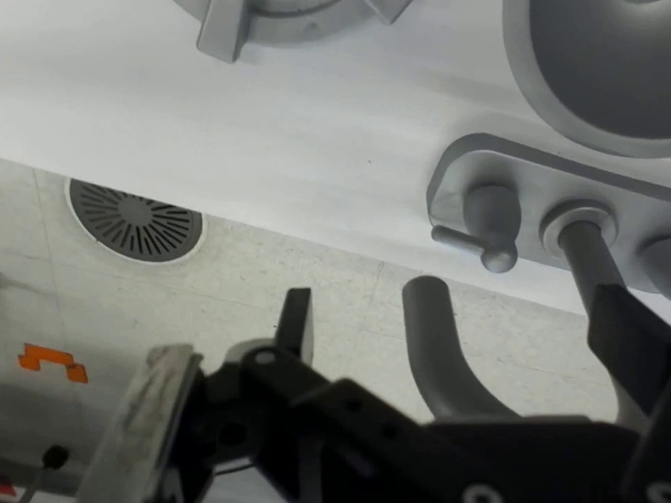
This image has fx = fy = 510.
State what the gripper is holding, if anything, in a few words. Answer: Nothing
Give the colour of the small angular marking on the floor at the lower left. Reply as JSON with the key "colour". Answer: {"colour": "orange"}
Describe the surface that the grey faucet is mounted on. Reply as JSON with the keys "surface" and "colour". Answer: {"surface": "smooth, flat countertop", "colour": "white"}
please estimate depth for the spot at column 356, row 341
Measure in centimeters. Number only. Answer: 117.2
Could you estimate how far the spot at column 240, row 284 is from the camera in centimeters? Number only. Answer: 110.2
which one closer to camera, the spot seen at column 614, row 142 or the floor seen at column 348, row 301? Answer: spot seen at column 614, row 142
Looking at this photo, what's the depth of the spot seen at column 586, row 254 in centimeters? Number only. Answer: 24.7
